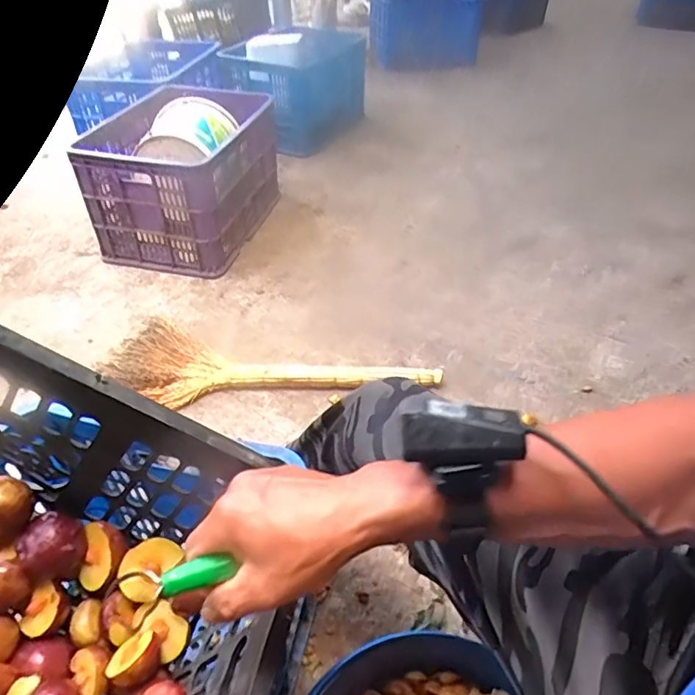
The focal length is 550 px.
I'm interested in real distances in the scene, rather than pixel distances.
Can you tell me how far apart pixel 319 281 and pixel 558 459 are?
1188 mm

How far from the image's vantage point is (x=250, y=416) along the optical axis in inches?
41.60

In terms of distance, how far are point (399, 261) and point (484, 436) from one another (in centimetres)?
127.2

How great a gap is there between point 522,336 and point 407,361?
26.4 cm

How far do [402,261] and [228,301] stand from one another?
20.00 inches

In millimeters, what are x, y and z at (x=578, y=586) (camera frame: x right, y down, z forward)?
(168, 173, 395)

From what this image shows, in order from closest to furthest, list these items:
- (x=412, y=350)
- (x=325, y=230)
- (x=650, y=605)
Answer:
(x=650, y=605)
(x=412, y=350)
(x=325, y=230)

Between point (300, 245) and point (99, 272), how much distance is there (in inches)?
21.71

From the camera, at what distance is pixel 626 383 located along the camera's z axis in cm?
116.8

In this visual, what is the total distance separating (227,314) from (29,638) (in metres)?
0.874

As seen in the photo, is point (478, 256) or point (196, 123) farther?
point (478, 256)

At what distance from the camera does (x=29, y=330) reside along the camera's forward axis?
122.2 cm

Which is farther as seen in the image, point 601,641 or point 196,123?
point 196,123

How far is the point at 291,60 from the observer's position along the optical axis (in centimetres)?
181.1

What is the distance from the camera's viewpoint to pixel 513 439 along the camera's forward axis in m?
0.299

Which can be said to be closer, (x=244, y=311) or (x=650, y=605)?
(x=650, y=605)

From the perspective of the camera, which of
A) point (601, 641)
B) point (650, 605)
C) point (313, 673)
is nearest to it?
point (601, 641)

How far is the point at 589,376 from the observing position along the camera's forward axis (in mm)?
1159

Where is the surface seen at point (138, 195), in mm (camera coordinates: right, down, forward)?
(-494, -359, 1289)

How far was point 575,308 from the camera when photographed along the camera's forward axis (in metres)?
1.364

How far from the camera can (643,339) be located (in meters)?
1.287

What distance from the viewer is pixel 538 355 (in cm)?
116.1

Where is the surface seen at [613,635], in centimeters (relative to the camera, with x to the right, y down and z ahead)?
(18.2, 19.7, 37.3)
